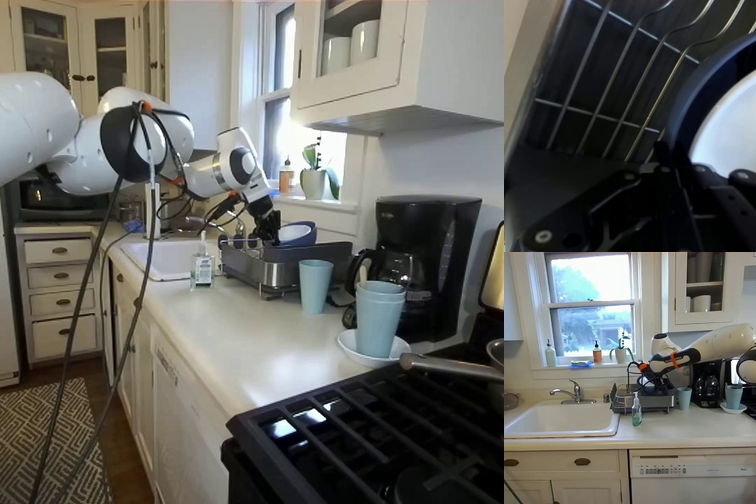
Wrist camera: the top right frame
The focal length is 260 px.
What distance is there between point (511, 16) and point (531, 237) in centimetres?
19.1

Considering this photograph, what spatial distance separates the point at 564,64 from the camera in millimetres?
212

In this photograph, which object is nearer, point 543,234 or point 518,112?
point 543,234

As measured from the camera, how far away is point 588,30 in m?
0.207

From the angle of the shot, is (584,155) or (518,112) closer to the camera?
(518,112)

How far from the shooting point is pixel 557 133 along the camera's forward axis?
23.9 centimetres

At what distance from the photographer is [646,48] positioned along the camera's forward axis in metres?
0.241

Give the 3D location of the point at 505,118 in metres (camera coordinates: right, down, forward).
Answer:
(-0.070, -0.004, 0.143)

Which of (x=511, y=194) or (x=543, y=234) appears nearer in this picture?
(x=543, y=234)

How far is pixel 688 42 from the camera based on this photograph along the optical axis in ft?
0.854

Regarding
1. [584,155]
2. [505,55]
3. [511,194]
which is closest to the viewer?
[511,194]

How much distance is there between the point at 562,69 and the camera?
213 millimetres

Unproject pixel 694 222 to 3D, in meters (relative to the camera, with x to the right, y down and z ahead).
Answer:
(0.021, 0.032, 0.085)

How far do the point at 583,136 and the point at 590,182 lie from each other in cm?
6.2

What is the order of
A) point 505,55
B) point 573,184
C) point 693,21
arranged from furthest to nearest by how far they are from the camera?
point 693,21, point 505,55, point 573,184

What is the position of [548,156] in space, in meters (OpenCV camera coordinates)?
(-0.073, 0.027, 0.225)

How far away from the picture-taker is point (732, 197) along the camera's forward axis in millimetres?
98

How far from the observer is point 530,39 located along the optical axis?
134 mm

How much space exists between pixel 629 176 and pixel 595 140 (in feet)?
0.489

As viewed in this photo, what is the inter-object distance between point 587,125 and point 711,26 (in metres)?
0.161

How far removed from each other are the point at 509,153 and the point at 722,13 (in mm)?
239

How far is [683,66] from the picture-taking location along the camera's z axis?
27.2 centimetres
